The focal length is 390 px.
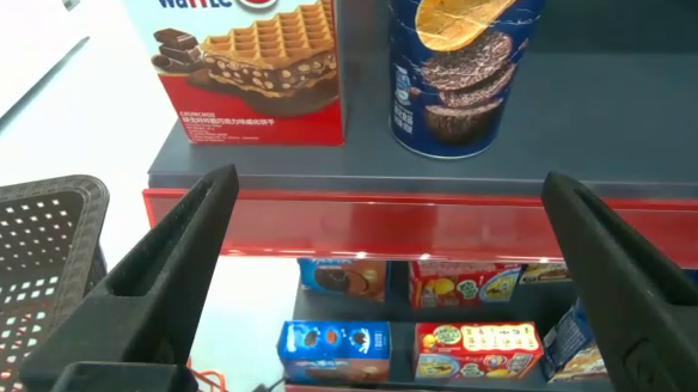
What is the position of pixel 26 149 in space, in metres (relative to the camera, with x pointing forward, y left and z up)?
(1.265, 1.031, 0.147)

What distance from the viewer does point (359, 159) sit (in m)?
0.23

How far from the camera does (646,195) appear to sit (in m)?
0.21

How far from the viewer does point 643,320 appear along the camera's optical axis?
0.08 meters

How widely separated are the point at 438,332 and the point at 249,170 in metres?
0.36

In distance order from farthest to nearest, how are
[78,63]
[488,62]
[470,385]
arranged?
[78,63]
[470,385]
[488,62]

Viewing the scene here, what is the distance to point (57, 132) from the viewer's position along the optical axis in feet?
4.33

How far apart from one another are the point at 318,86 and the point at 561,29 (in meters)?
0.23

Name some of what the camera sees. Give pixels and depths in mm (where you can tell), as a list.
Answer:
- wafer box [257, 67]: 200 mm
- blue can [455, 81]: 191 mm
- black mesh basket [36, 259]

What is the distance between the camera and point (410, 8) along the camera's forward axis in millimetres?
172

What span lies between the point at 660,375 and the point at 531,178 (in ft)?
0.50

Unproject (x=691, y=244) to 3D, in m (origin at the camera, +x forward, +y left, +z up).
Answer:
(0.208, -0.190, -0.027)

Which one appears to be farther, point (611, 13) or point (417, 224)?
point (611, 13)

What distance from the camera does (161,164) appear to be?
230 mm

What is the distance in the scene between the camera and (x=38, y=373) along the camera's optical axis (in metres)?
0.06

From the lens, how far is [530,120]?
24.2cm

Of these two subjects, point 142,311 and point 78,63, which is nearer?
point 142,311

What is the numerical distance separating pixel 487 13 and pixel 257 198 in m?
0.15
